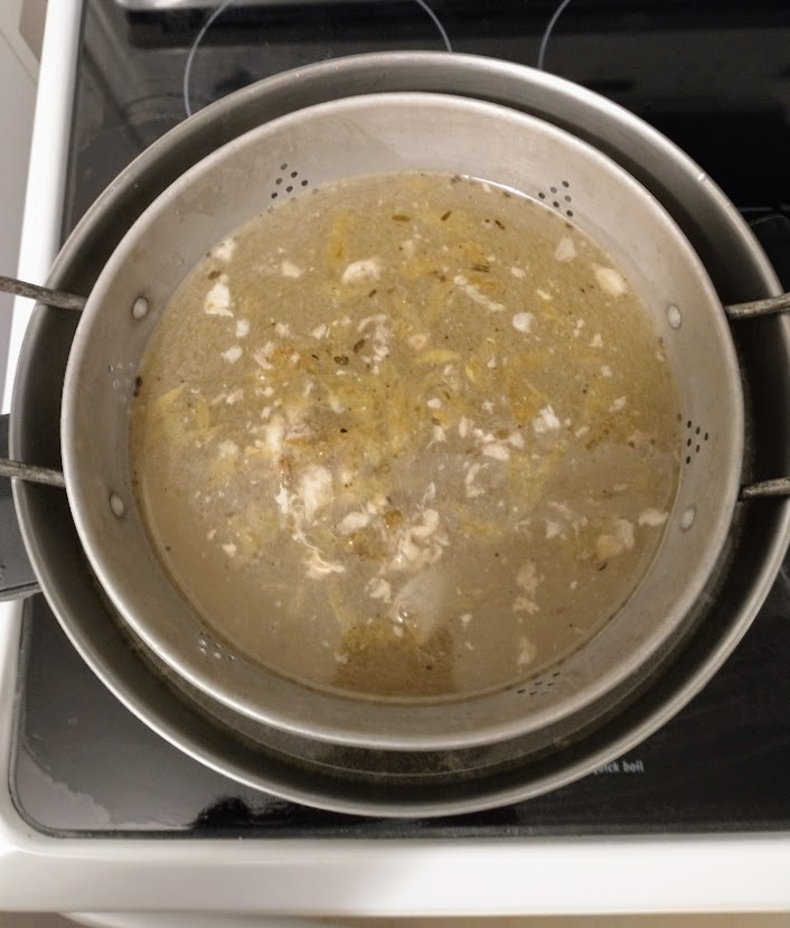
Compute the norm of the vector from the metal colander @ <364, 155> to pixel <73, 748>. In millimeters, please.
272
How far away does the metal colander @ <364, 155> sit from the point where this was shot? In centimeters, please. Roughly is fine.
53
